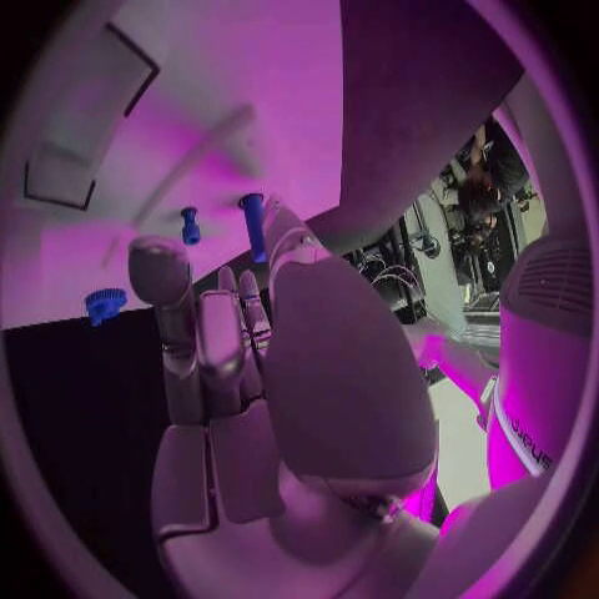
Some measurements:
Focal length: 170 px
### The spot at pixel (331, 185) or the peg at (255, 225), farther from camera?
the spot at pixel (331, 185)

### What distance separates the spot at pixel (367, 196) from the camera?
22.2 centimetres

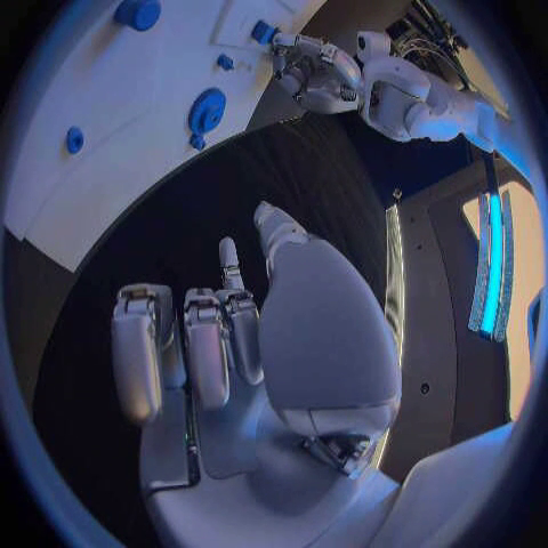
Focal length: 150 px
### The spot at pixel (404, 217) or the spot at pixel (156, 212), farther from camera?
the spot at pixel (404, 217)

### What distance separates the spot at pixel (202, 164) from the camera?
24.9 centimetres

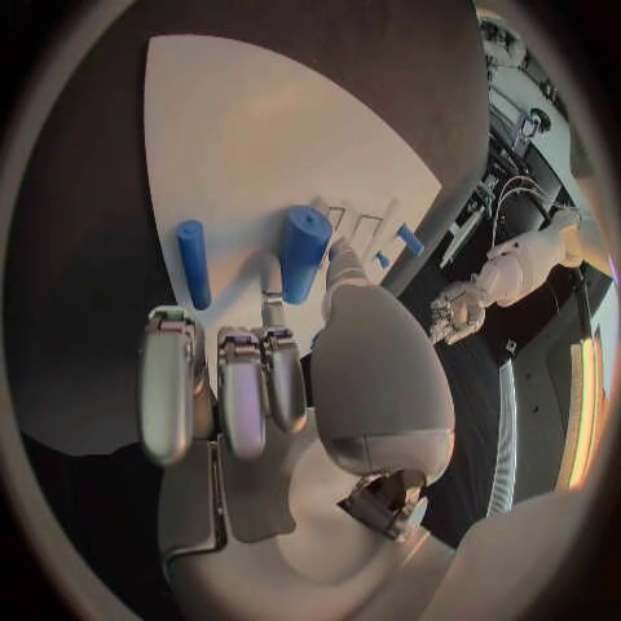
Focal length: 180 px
### The slimmer blue rod at (192, 263) or the spot at pixel (233, 305), farther from camera?
the spot at pixel (233, 305)

### What distance separates the upright blue cylinder at (304, 250) from the camera?
11.3 centimetres

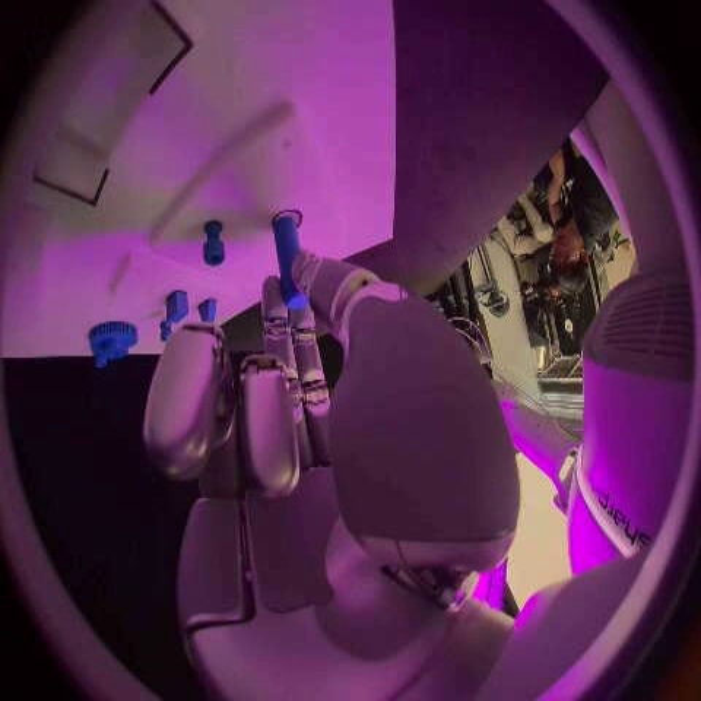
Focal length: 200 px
### The spot at pixel (387, 129) or the spot at pixel (421, 170), farther from camera?
the spot at pixel (421, 170)

### What distance separates the blue peg at (285, 247) from the camera?
11.4 centimetres

